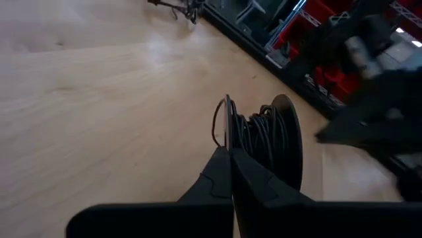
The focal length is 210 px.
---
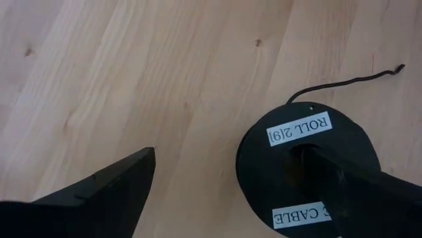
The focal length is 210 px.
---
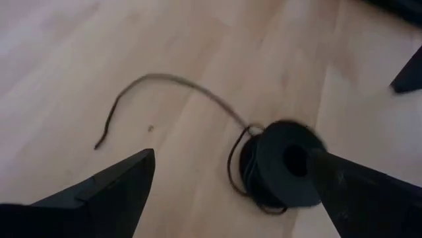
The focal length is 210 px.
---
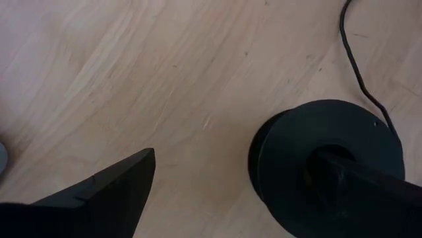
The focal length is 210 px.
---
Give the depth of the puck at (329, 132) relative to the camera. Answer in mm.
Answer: 97
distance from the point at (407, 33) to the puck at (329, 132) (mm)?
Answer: 101
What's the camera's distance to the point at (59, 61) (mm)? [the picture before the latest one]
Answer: 194
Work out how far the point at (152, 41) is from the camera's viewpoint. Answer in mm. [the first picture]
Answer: 304
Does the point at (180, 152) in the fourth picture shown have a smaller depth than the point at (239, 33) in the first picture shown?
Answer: Yes
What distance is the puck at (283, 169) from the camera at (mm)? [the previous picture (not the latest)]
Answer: 161
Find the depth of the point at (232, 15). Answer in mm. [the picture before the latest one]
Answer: 273
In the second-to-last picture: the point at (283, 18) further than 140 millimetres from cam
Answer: Yes
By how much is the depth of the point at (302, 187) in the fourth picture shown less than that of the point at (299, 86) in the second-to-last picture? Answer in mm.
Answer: 151
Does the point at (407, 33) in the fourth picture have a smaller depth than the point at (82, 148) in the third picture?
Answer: Yes
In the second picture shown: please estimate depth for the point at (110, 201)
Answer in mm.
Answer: 68
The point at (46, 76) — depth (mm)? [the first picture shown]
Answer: 167
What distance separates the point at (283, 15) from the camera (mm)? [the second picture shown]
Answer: 155
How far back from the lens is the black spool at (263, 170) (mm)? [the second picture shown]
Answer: 106
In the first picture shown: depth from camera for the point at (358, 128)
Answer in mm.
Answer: 175
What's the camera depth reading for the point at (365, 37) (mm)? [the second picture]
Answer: 148
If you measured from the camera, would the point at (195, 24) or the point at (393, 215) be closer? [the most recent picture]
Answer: point at (393, 215)
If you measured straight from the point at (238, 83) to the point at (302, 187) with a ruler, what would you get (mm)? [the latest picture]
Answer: 71
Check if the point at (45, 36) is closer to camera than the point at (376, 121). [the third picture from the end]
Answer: No
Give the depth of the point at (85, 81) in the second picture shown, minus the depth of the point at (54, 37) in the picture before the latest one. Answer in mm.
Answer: -48
